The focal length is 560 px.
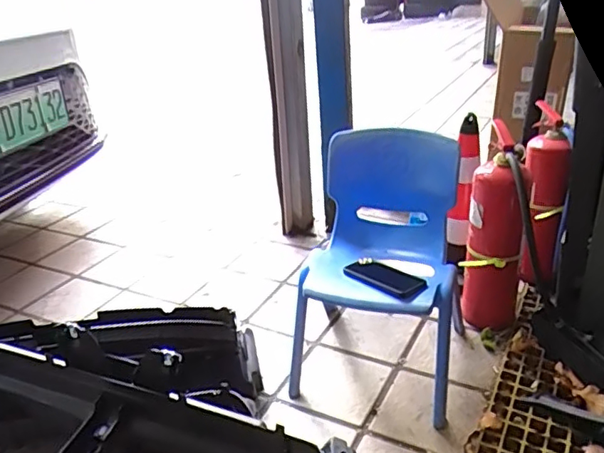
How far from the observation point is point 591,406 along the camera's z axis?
1.145m

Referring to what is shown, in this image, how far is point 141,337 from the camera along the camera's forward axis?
3.774 feet

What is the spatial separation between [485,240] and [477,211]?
79 mm

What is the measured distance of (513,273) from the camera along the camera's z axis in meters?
1.349

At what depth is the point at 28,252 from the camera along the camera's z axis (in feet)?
6.754

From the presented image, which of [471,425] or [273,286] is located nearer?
[471,425]

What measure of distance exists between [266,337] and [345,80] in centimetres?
79.9

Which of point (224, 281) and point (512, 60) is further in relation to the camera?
point (512, 60)

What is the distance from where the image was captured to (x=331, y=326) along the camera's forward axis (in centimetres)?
145.8

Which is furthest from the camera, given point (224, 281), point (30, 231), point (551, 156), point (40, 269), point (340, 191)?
point (30, 231)

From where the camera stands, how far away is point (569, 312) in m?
1.318

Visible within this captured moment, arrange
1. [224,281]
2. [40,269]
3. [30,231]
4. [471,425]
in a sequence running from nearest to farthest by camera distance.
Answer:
[471,425], [224,281], [40,269], [30,231]

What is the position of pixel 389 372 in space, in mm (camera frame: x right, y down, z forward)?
(202, 338, 1305)

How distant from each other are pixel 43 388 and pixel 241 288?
0.742 m

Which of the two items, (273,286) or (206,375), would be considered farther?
(273,286)

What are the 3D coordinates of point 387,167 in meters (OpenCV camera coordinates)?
(0.185, -0.129, 1.224)

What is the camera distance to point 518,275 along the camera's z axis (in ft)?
4.527

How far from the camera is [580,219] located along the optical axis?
1258 millimetres

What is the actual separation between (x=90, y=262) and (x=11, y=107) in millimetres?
584

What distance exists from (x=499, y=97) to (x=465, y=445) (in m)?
1.515

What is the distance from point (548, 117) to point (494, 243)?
42.1cm

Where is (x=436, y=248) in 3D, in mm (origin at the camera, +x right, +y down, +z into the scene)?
(297, 48, 1237)

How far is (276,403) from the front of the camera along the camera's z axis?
4.050 ft
